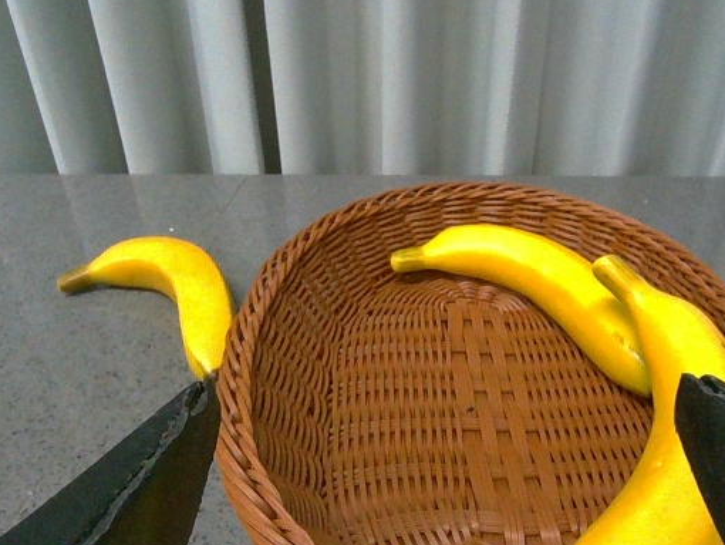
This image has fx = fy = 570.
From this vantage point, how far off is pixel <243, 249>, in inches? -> about 18.9 inches
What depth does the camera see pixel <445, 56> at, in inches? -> about 23.4 inches
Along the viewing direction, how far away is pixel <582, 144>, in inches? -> about 24.6 inches
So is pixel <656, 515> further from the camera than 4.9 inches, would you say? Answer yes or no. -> yes
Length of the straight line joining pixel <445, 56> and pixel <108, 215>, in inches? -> about 14.9 inches
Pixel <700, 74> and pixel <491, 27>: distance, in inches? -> about 9.0 inches
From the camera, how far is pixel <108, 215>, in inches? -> about 21.6 inches
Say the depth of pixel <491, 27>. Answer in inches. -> about 22.2 inches
